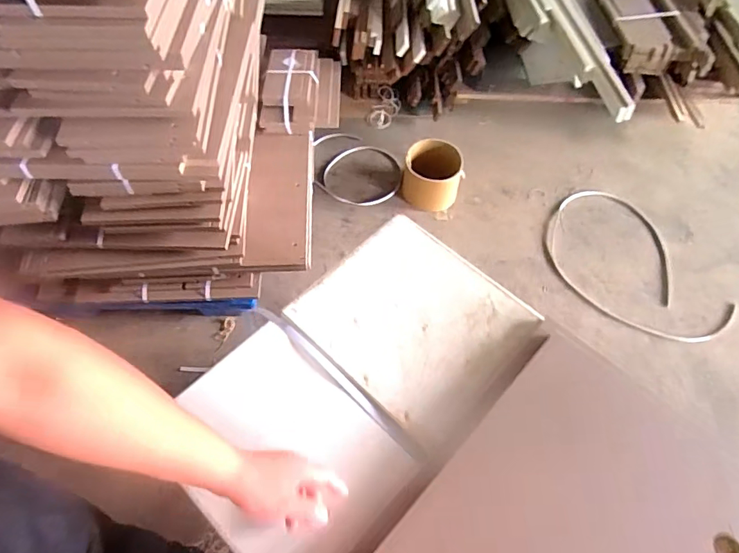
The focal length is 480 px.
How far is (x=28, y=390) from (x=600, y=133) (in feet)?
7.169

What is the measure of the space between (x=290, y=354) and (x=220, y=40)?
858 mm

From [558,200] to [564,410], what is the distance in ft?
4.347

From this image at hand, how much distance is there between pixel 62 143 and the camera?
38.83 inches

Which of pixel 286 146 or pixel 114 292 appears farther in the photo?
pixel 286 146

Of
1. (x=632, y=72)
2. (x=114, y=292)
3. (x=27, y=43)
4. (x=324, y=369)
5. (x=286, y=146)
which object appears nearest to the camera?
(x=324, y=369)

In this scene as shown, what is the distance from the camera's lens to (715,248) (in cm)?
180.2

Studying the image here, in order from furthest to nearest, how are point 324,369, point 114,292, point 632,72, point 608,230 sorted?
point 632,72 > point 608,230 > point 114,292 > point 324,369

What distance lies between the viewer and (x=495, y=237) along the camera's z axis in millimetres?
1815

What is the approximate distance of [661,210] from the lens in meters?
2.004

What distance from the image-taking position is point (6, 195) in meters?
1.109

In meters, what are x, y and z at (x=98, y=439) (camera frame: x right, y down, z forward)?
(-0.240, 0.144, 0.433)

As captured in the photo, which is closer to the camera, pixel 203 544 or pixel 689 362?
pixel 203 544

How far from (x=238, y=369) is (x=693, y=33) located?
2322 millimetres

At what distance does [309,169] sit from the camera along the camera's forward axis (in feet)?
5.043

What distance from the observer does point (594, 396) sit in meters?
0.733

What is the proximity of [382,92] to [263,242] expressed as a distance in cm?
108.3

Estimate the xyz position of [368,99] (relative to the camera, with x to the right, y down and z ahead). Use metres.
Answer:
(-0.003, -0.786, 2.142)

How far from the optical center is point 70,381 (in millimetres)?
396

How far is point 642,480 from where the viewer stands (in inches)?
27.01

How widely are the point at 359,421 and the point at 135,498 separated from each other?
2.431 ft

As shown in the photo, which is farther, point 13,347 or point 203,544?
point 203,544

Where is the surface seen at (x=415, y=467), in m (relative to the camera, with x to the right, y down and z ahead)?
(0.063, 0.263, 0.669)
